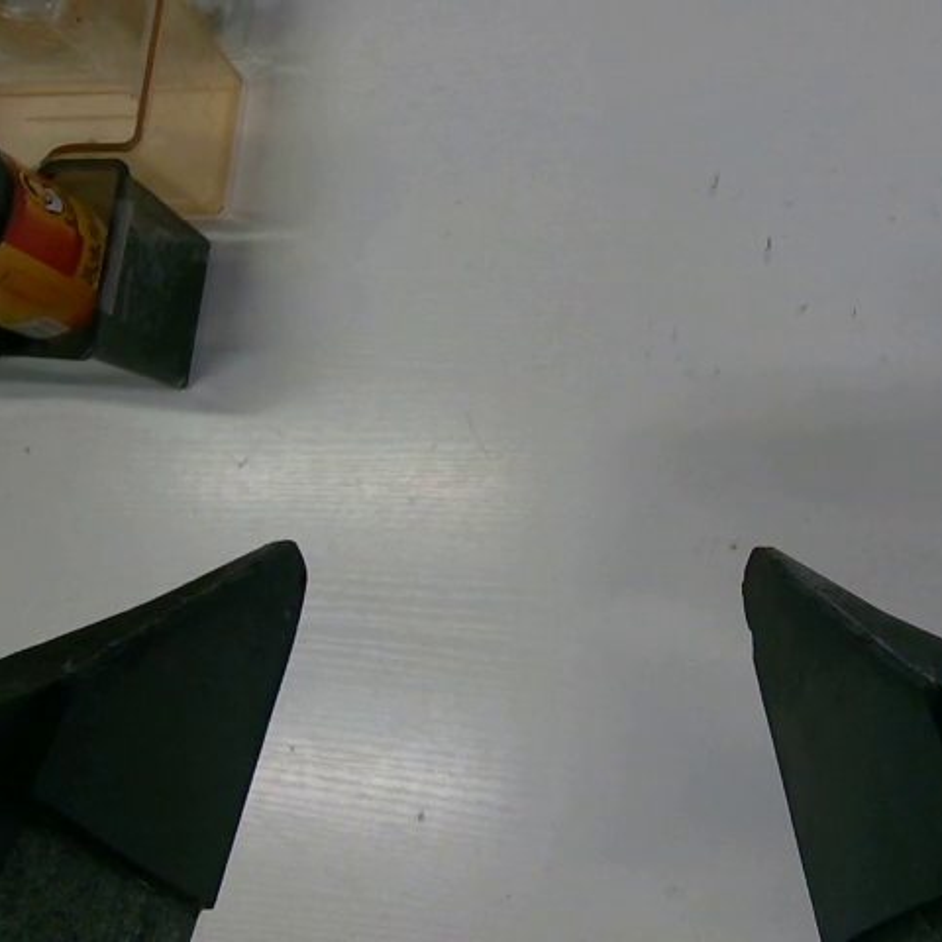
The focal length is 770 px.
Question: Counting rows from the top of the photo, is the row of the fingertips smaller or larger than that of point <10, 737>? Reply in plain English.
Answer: The row number is smaller for the fingertips.

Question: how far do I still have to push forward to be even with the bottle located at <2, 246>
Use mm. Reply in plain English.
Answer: The remaining forward travel before the fingers are even with the bottle located at <2, 246> is 134 millimetres.

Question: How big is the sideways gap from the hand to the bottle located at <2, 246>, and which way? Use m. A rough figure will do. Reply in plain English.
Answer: The side-to-side move that centers the gripper on the bottle located at <2, 246> is 0.18 metres to the left.

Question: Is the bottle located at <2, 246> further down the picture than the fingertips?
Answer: No.

